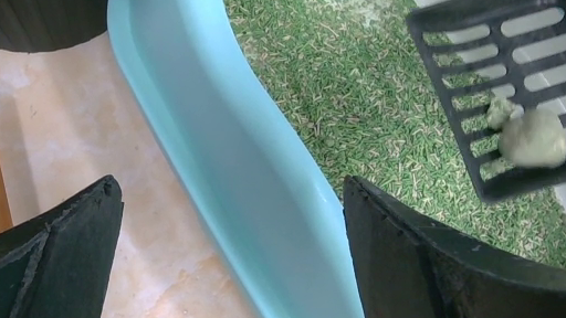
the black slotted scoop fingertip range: 170 mm.
